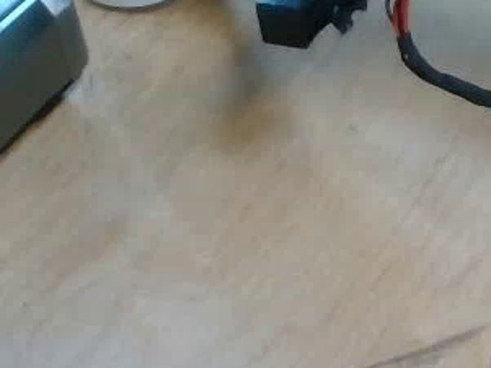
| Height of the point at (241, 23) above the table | 0.0 cm |
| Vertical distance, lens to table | 34.7 cm |
